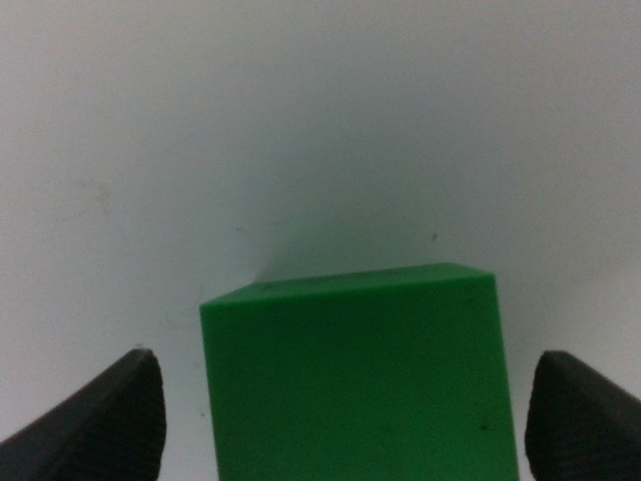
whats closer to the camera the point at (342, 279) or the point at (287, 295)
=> Looks like the point at (287, 295).
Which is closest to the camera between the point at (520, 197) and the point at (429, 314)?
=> The point at (429, 314), it seems.
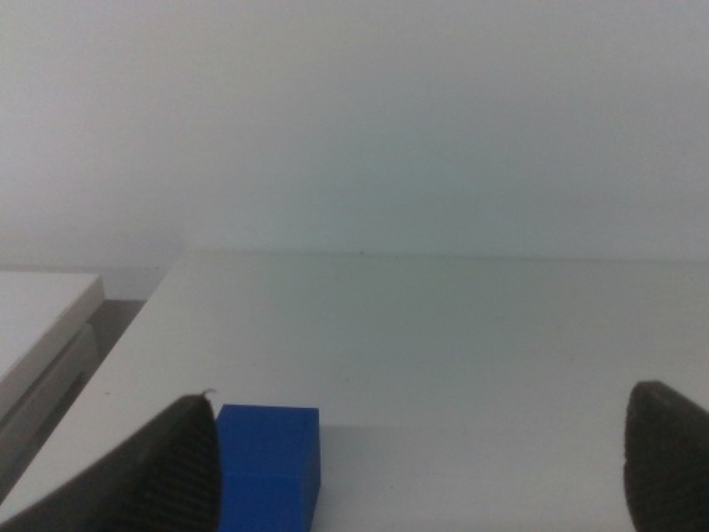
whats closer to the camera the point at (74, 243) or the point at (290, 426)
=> Looks like the point at (290, 426).
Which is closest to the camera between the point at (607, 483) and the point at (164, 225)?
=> The point at (607, 483), it seems.
